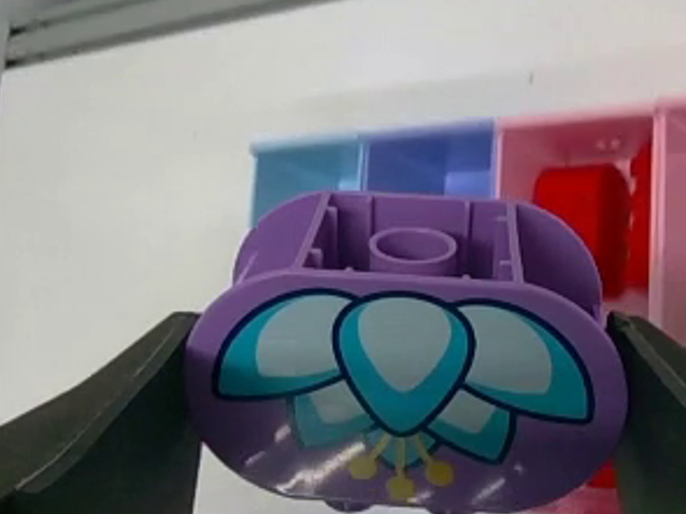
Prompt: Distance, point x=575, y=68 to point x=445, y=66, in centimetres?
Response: Approximately 8.2cm.

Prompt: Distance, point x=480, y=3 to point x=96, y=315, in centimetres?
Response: Approximately 35.7cm.

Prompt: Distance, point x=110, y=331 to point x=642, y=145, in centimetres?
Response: Approximately 41.1cm.

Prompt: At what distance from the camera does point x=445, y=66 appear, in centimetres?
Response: Roughly 51.0cm from the viewpoint.

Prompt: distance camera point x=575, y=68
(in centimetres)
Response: It's about 45.7cm away.

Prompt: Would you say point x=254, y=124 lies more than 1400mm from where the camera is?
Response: no

